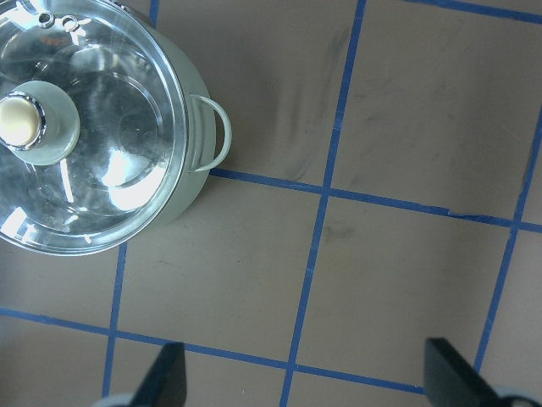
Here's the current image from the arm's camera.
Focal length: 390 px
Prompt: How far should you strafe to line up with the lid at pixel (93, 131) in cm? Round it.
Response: Something like 18 cm left.

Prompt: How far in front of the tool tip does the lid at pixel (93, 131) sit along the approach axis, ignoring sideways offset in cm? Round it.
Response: It's 21 cm.

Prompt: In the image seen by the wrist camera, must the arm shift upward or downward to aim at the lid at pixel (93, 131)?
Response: Nudge it up.

